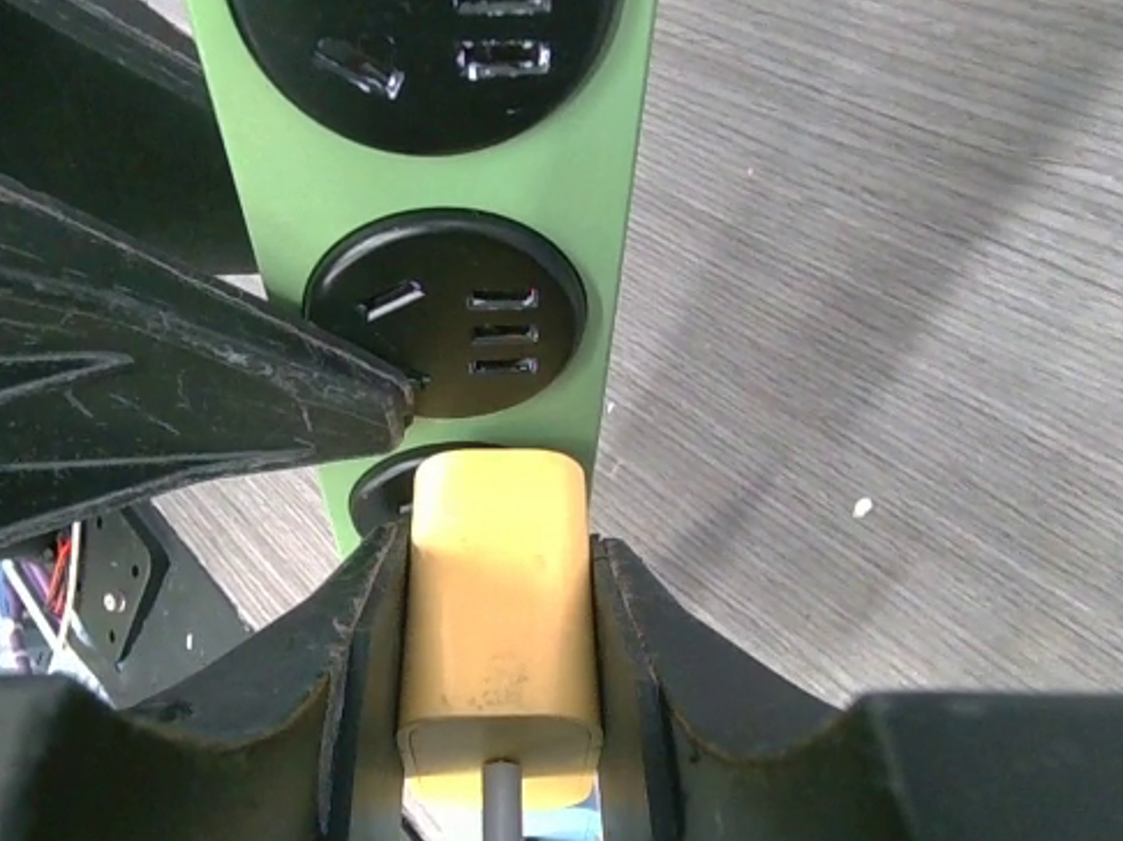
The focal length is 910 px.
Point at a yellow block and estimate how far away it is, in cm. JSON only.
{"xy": [502, 645], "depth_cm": 11.8}
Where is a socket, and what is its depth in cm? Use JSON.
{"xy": [465, 299], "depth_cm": 11.5}
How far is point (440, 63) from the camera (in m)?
0.091
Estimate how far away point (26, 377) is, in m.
0.105
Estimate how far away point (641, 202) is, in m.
0.270
